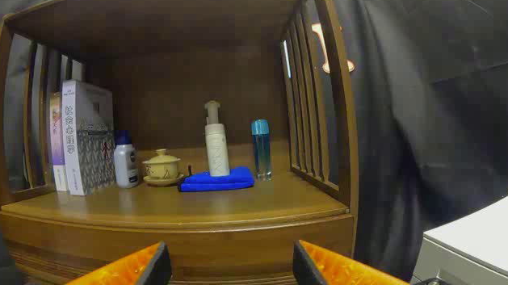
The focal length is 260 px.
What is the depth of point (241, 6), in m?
0.43
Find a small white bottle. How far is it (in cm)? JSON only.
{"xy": [127, 173], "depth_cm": 52.4}
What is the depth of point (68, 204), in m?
0.38
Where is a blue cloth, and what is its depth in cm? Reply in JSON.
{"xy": [202, 182], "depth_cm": 48.2}
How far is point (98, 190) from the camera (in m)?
0.50
